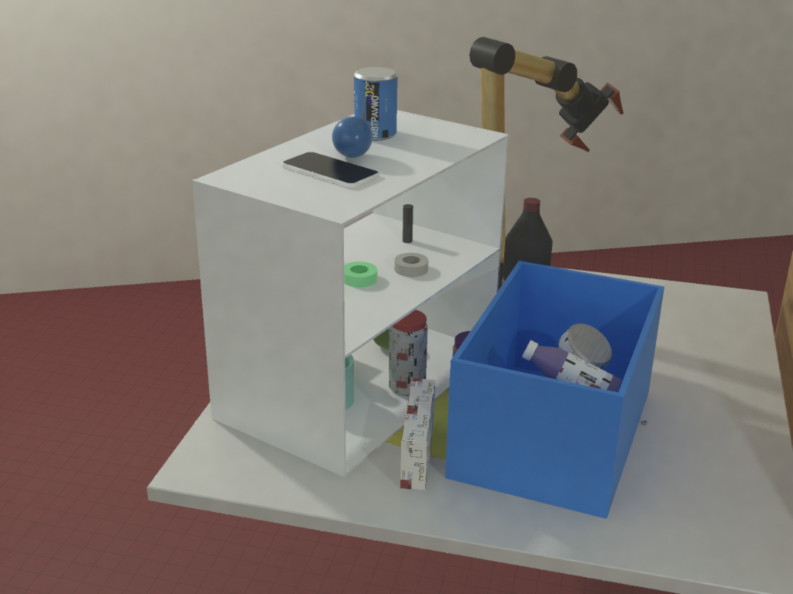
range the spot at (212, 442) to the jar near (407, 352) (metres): 0.37
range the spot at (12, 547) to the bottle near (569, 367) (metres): 1.78
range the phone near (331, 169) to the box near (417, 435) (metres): 0.44
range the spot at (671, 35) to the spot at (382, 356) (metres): 2.61
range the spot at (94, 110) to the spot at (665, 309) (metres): 2.38
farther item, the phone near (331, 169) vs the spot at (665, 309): spot at (665, 309)
